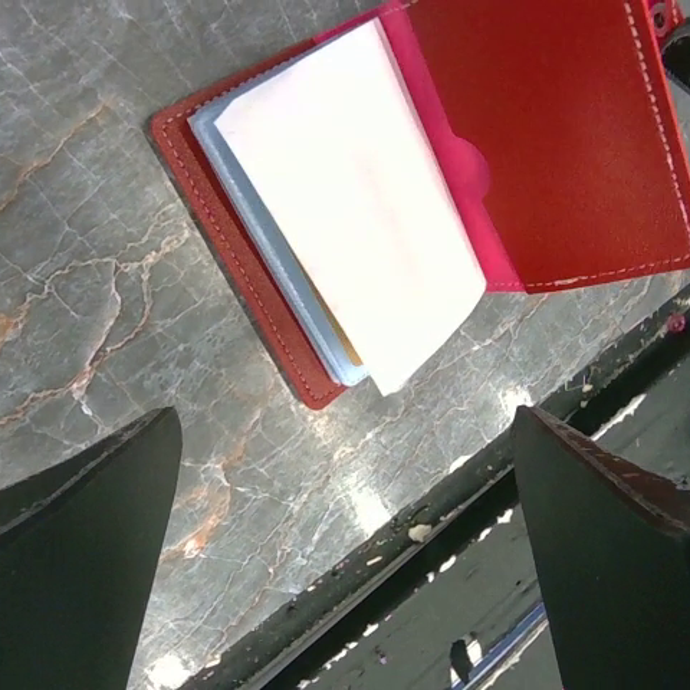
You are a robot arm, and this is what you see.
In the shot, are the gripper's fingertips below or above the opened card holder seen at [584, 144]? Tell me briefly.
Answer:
In the shot, the gripper's fingertips are below the opened card holder seen at [584, 144].
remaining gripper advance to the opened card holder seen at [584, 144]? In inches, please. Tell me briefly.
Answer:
About 3.1 inches along the axis.
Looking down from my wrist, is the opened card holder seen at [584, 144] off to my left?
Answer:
no
